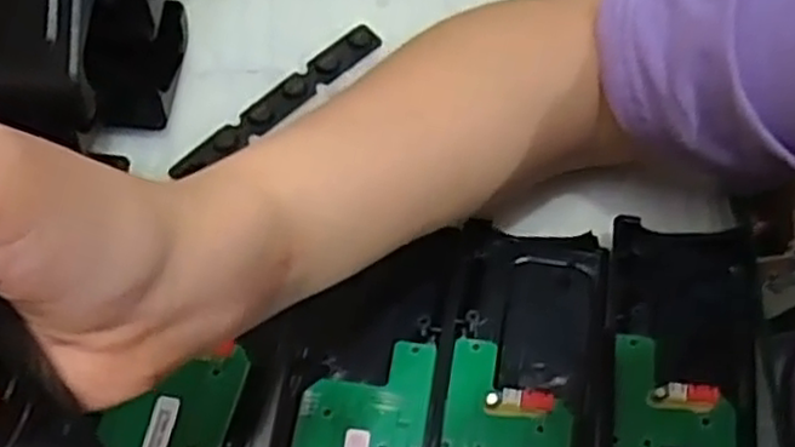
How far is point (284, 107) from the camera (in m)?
0.416
